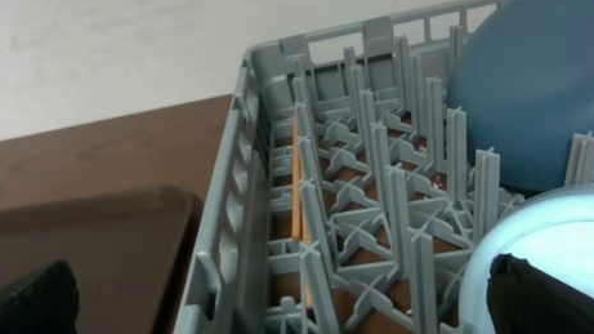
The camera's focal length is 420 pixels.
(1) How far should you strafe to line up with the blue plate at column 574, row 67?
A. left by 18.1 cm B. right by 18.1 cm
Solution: B. right by 18.1 cm
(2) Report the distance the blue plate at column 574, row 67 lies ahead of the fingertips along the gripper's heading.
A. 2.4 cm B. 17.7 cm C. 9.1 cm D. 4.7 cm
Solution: B. 17.7 cm
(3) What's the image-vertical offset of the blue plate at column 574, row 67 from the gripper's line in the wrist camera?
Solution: Up by 0.8 cm.
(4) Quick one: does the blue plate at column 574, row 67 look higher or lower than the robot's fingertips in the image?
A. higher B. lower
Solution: A. higher
